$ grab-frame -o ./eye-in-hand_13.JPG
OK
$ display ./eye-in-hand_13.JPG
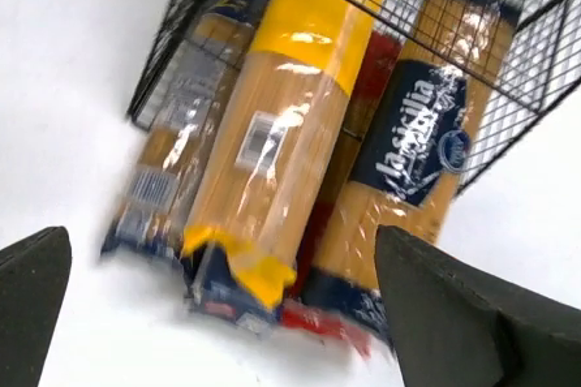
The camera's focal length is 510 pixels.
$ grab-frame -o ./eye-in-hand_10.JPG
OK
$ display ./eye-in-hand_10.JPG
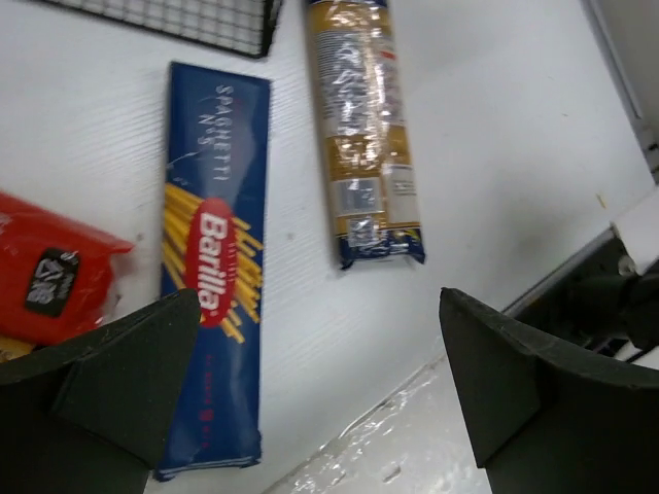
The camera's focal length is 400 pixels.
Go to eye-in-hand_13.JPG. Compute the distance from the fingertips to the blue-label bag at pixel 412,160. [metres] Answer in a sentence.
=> From the fingertips, the distance to the blue-label bag at pixel 412,160 comes to 0.234 meters.
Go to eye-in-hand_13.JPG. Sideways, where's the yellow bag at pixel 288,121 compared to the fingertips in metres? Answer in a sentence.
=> Centering the tool tip on the yellow bag at pixel 288,121 calls for a sideways translation of 0.038 meters right.
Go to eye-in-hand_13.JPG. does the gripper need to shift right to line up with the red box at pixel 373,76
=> Yes.
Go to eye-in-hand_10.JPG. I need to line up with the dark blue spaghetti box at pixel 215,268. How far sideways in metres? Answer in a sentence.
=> Taken left-right from the claw, the dark blue spaghetti box at pixel 215,268 is located 0.069 meters left.
